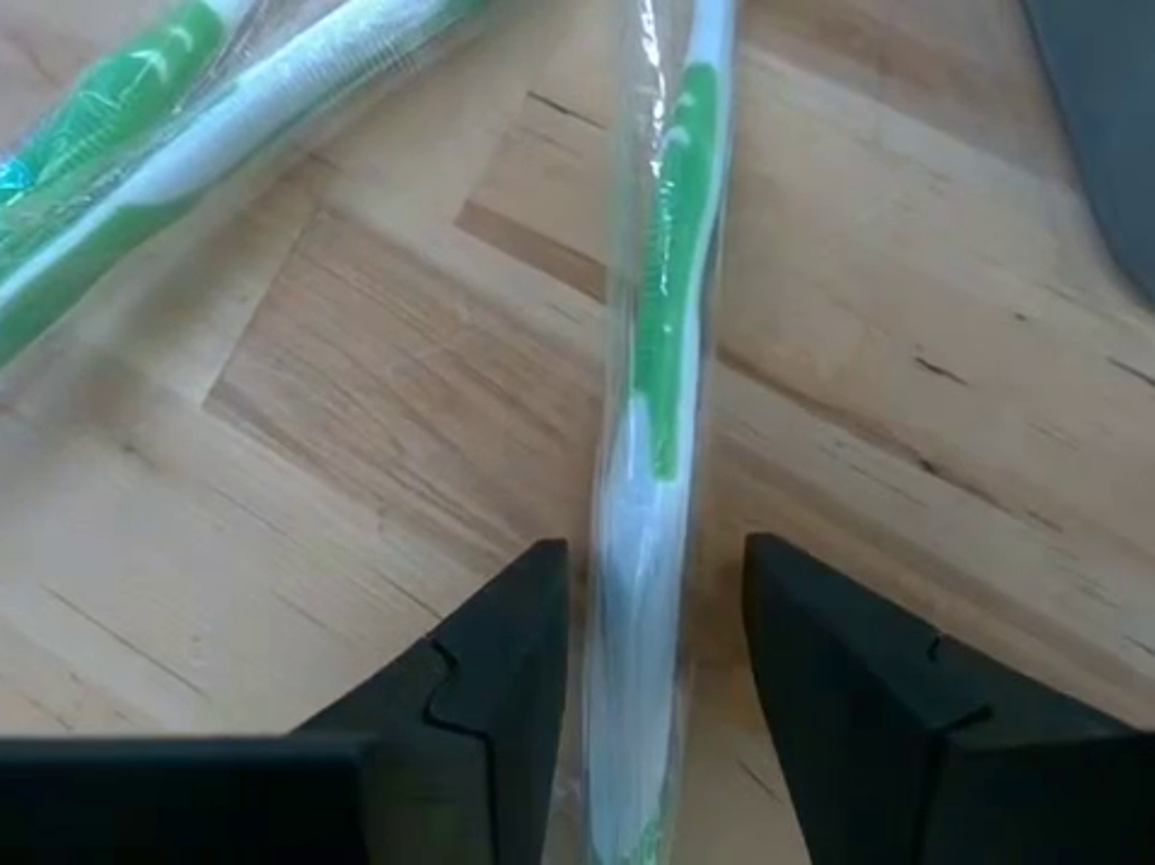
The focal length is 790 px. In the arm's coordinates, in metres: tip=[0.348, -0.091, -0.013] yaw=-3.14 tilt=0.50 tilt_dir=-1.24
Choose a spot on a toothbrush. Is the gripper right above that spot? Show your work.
Toothbrush: pixel (643, 486)
Where the gripper would land: (668, 560)
Gap right in the picture ≈ -0.003 m
Gap up in the picture ≈ 0.010 m
Picture right, in the arm's axes = (cos(yaw), sin(yaw)) = (cos(-3.14), sin(-3.14)) = (-1.000, -0.002)
Picture up, in the arm's axes = (-sin(yaw), cos(yaw)) = (0.002, -1.000)
Move = gap right × picture right + gap up × picture up = -0.003 × (-1.000, -0.002) + 0.010 × (0.002, -1.000) = (0.003, -0.010) m
New position = tip + move = (0.348, -0.091) + (0.003, -0.010) = (0.351, -0.101) m
Length of the move = √(0.003² + (-0.010)²) = 0.010 m
Lined up (within 0.02 m)? 0.010 < 0.02, so yes
